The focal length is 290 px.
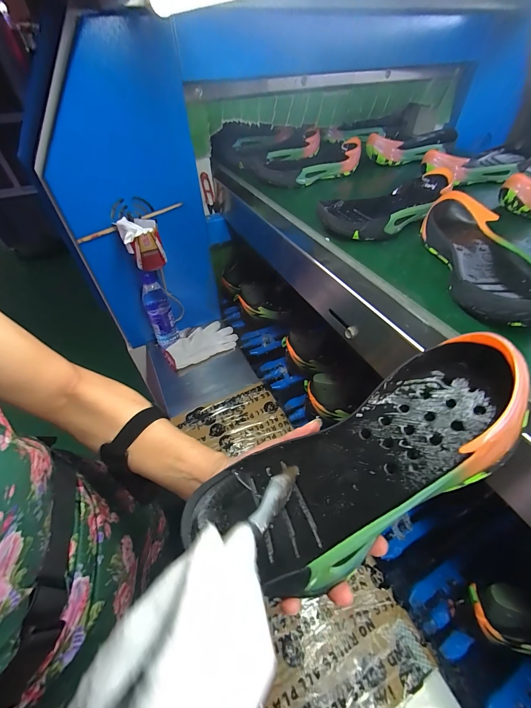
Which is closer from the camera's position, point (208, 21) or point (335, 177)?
point (208, 21)

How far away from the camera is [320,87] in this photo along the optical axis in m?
0.640

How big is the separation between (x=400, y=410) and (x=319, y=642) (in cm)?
42.6

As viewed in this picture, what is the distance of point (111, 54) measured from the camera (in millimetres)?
495

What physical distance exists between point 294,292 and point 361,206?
36.4 cm

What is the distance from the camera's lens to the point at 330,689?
39.6cm

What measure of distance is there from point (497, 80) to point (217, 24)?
782 millimetres

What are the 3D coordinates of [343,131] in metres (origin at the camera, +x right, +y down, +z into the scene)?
(0.222, -0.629, 0.822)

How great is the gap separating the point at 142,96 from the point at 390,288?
58.2 cm

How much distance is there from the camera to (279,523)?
239mm

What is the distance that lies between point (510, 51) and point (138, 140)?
909 millimetres

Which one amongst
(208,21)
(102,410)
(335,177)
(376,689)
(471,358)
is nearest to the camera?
(471,358)

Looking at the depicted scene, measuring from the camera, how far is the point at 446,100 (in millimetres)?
789

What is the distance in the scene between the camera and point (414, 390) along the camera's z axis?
235 millimetres

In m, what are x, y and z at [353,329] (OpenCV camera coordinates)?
(0.120, -0.033, 0.396)

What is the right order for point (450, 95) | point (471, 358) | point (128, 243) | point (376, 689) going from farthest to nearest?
1. point (450, 95)
2. point (128, 243)
3. point (376, 689)
4. point (471, 358)

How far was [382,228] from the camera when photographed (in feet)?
1.495

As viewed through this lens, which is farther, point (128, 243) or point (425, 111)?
point (425, 111)

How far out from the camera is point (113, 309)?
773mm

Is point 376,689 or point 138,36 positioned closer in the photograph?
point 376,689

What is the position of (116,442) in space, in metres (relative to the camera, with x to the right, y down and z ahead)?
(-0.162, 0.096, 0.316)

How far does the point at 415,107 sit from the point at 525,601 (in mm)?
1125

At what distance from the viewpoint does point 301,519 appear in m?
0.232
